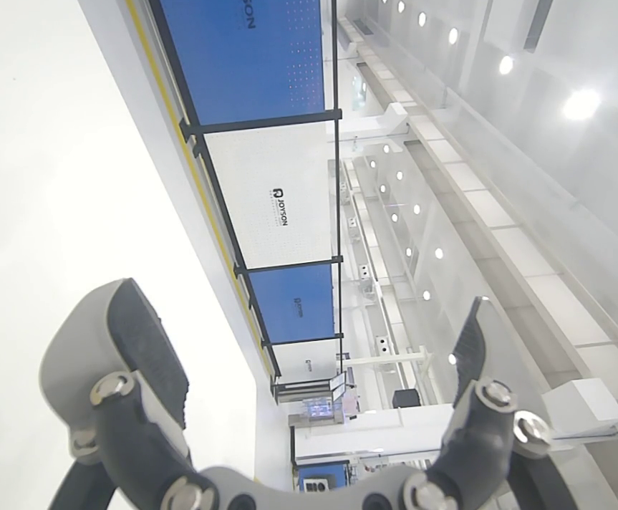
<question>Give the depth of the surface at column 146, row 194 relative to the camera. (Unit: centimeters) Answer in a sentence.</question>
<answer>From the viewpoint of this photo, the surface at column 146, row 194 is 38.4 cm away.</answer>
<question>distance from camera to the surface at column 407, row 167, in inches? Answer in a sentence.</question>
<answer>The surface at column 407, row 167 sits 210.5 in from the camera.</answer>
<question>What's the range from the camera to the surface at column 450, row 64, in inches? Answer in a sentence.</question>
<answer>The camera is separated from the surface at column 450, row 64 by 189.4 in.</answer>
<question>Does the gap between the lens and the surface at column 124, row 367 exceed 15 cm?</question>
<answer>Nope.</answer>
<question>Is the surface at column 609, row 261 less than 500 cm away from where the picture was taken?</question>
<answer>Yep.</answer>
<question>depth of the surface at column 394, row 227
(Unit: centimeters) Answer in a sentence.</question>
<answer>Looking through the camera, the surface at column 394, row 227 is about 545.1 cm away.</answer>
